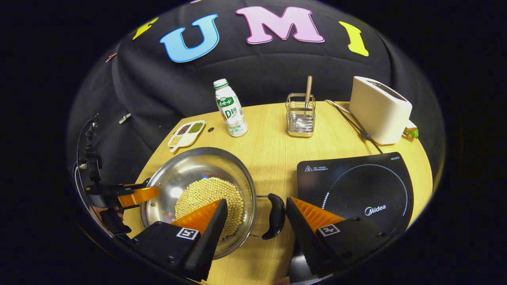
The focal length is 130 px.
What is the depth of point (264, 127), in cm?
42.7
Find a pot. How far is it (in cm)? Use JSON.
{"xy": [190, 166], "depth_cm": 27.6}
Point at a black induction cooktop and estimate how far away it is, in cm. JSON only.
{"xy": [356, 190], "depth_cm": 15.5}
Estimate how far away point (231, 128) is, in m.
0.40
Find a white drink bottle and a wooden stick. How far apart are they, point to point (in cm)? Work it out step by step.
White drink bottle: at (231, 109), depth ≈ 34.3 cm
Wooden stick: at (309, 88), depth ≈ 32.3 cm
Difference across the image ≈ 24.2 cm
Depth difference = 34.3 − 32.3 = 2.0 cm
Total distance = √(difference across the image² + depth difference²) = √(24.2² + 2.0²) = 24.3 cm
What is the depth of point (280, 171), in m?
0.29
